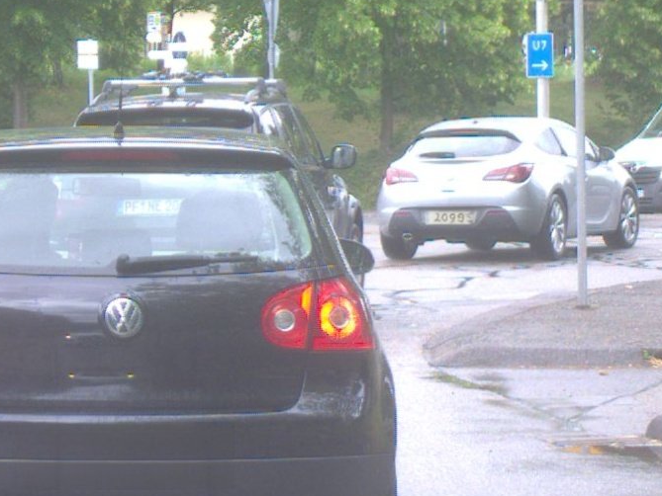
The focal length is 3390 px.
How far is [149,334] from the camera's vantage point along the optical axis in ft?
32.2

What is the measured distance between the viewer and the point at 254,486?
32.2 feet

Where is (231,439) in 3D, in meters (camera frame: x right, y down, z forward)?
(-0.29, 0.55, 9.78)

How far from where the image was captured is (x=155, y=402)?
980cm

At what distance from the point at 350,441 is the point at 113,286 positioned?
2.69ft

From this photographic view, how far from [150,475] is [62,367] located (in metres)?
0.40

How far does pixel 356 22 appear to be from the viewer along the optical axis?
6043 centimetres

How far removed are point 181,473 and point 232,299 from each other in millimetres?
526

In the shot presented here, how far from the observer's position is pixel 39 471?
971cm

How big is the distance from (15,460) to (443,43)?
174ft

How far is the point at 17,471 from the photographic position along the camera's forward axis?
9813 mm

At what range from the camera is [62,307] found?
32.1 ft

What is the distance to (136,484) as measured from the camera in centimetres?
980

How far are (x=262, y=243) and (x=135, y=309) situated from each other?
0.56m

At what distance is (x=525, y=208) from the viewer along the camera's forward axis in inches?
1336

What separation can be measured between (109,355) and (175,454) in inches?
13.5

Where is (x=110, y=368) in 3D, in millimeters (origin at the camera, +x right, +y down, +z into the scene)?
(-638, 345, 9800)

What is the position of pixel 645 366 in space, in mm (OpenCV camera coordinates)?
(1812, 677, 19794)
